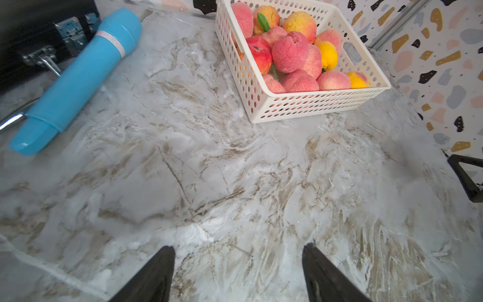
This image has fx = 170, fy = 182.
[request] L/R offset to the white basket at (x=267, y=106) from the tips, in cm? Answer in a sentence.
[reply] Seen from the wrist camera, the white basket at (x=267, y=106) is offset from the fingertips by 4.4 centimeters right.
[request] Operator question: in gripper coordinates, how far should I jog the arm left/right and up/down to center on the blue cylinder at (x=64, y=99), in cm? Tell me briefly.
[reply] Go 20.2 centimeters left and 5.6 centimeters up.
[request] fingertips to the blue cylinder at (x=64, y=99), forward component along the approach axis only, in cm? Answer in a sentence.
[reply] The fingertips would draw even with the blue cylinder at (x=64, y=99) after a forward move of 14.3 centimeters.
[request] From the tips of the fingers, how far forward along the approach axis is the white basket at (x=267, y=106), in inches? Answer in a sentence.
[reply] The approach depth from the fingertips to the white basket at (x=267, y=106) is about 8.1 inches.
